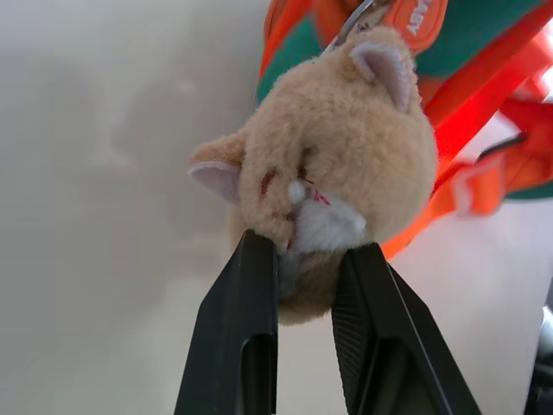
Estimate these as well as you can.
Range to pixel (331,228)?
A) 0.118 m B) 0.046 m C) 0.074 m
C)
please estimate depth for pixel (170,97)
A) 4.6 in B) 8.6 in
B)
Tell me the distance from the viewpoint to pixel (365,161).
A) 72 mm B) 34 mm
A)
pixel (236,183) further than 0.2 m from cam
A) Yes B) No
B)
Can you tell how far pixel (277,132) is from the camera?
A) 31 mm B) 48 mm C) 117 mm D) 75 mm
D)
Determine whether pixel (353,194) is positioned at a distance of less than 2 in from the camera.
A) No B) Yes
A)
